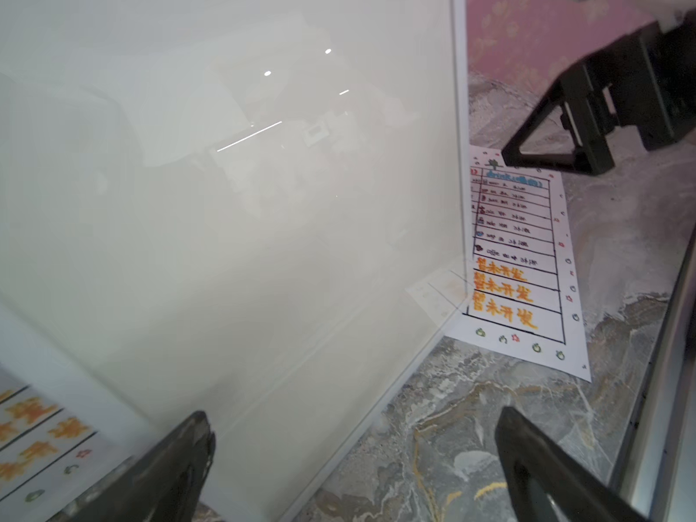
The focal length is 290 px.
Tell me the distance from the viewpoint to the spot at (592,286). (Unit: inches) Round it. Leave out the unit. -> 11
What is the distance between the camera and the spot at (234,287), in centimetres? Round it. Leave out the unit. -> 12
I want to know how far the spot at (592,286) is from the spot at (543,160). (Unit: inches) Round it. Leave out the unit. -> 6
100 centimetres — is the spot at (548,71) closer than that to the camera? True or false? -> True
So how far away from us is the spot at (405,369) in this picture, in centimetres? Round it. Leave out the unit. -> 22
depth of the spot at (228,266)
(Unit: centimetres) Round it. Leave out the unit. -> 11
